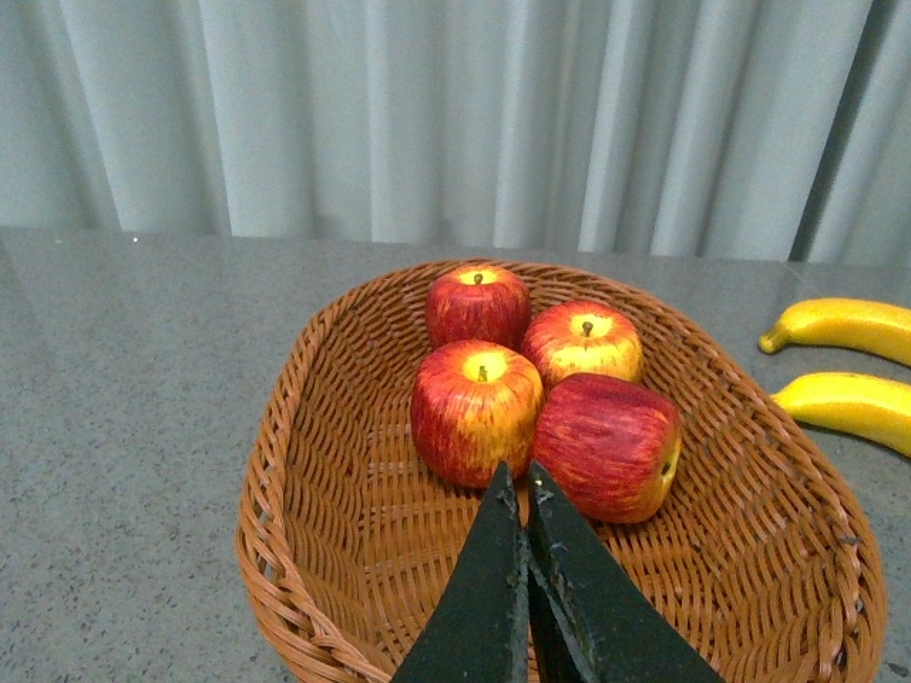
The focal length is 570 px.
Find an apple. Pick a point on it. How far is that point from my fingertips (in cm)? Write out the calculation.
Where the fingertips would meet: pixel (505, 469), depth ≈ 10.2 cm
Apple: pixel (476, 392), depth ≈ 26.5 cm
Ahead = object depth - fingertip depth = 26.5 - 10.2 = 16.3 cm
Right of the fingertips ≈ 0.1 cm
Down from the fingertips ≈ -0.2 cm
Total distance = √(ahead² + right² + down²) = √(16.3² + 0.1² + (-0.2)²) = 16.3 cm
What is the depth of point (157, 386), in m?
0.390
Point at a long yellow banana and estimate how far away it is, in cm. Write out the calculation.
Position in the image: (851, 323)
Opposite edges: (835, 345), (839, 297)
Span in pixels = √((839 - 835)² + (345 - 297)²) = 48 px
True span ≈ 4.1 cm
Distance = focal length × true span / span in pixels = 570 × 4.1 / 48 = 48.7 cm
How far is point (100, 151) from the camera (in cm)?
64.6
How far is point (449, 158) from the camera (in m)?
0.648
